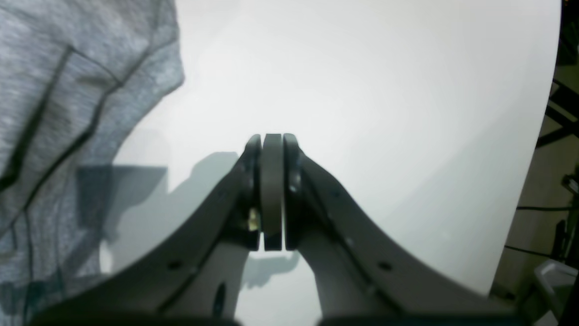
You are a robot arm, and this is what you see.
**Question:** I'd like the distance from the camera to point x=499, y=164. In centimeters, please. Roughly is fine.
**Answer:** ~30 centimeters.

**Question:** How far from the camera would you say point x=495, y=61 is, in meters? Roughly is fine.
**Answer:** ~0.27 meters.

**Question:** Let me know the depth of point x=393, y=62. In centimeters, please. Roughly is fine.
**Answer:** ~22 centimeters.

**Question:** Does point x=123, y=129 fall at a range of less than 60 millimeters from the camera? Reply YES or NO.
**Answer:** NO.

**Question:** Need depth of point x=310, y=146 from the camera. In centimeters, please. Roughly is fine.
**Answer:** ~19 centimeters.

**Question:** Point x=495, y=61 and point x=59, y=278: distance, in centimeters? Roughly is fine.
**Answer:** ~39 centimeters.

